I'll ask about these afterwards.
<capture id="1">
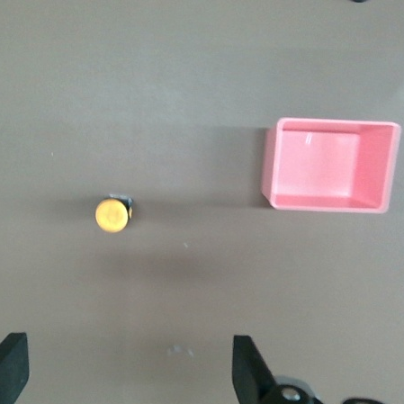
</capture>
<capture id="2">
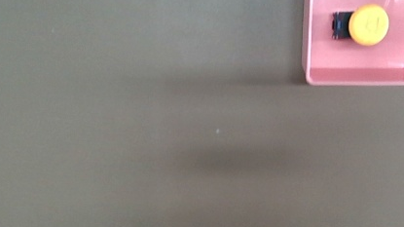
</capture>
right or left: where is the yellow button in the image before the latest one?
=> left
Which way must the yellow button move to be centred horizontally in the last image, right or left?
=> left
